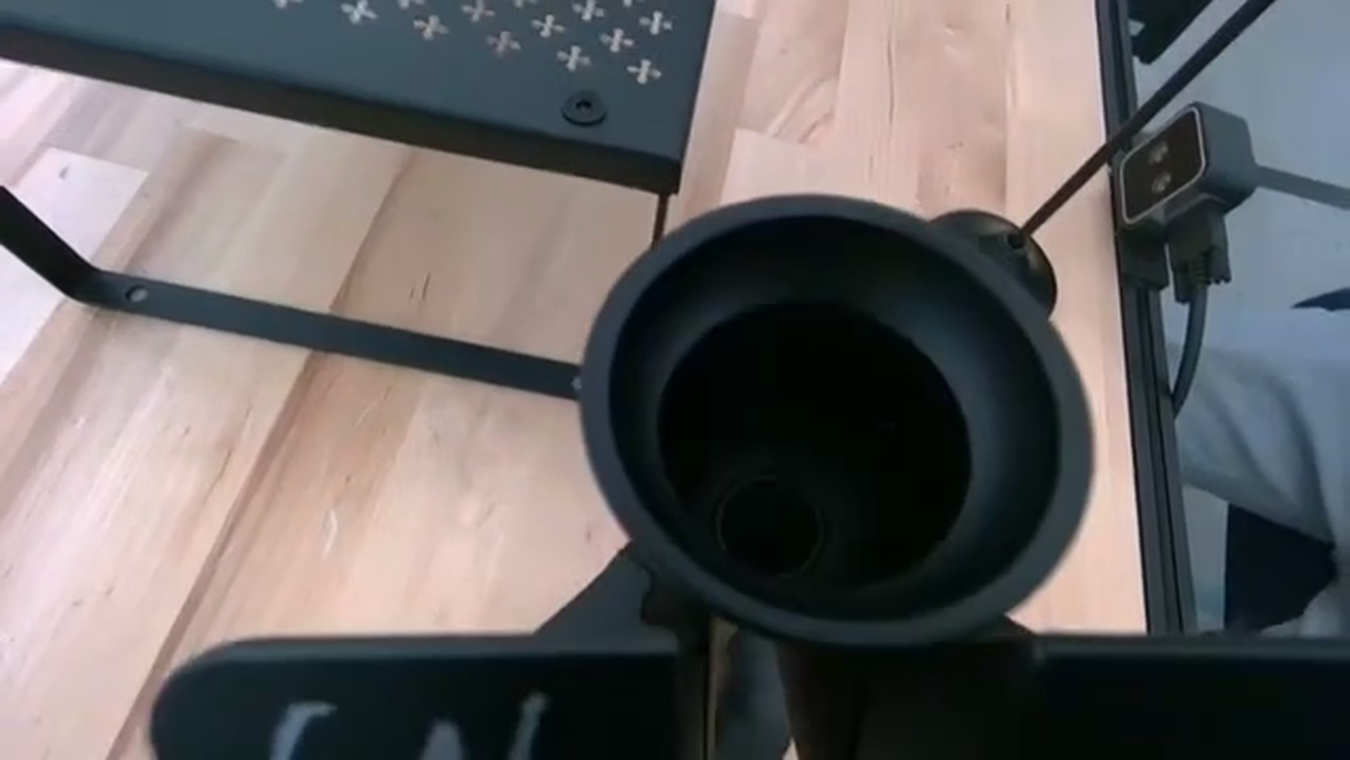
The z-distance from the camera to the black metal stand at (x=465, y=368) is 26.2 cm.
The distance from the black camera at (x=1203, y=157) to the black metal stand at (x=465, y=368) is 32.5 cm.
